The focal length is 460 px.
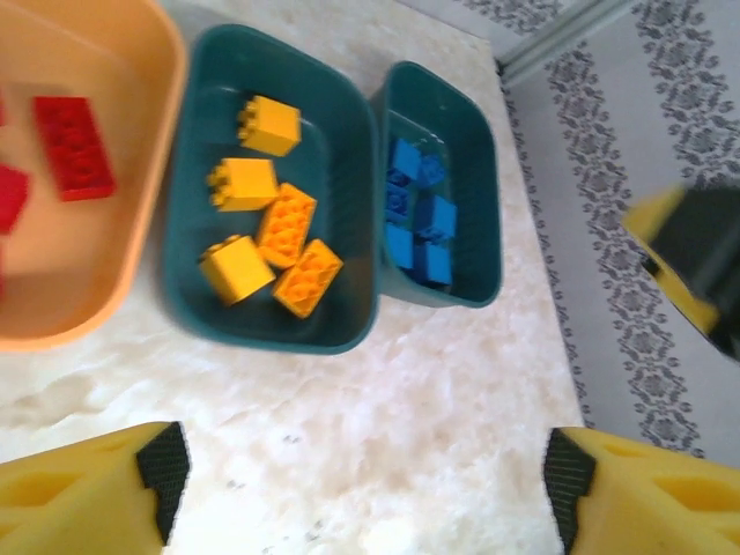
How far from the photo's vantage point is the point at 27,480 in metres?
0.070

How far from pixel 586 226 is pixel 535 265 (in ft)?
0.405

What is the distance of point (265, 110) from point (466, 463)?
39.1 centimetres

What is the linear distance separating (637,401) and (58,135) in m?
0.730

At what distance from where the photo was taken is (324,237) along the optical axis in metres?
0.415

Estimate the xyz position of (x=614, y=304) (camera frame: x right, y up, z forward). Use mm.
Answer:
(367, -34, 658)

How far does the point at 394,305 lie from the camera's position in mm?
460

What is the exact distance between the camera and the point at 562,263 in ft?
2.351

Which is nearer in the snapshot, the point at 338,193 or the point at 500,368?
the point at 338,193

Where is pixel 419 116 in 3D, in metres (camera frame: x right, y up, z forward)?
(0.066, 0.191, 0.524)

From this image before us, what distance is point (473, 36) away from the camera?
681mm

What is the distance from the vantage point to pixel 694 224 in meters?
0.222

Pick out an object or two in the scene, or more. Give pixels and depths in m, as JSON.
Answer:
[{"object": "orange tub", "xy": [69, 266], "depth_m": 0.292}]

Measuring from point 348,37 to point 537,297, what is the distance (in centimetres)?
40.6

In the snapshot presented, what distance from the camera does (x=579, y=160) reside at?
689 mm

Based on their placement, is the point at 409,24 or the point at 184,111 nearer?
the point at 184,111

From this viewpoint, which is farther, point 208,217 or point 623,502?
point 208,217

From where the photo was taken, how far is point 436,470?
1.454ft
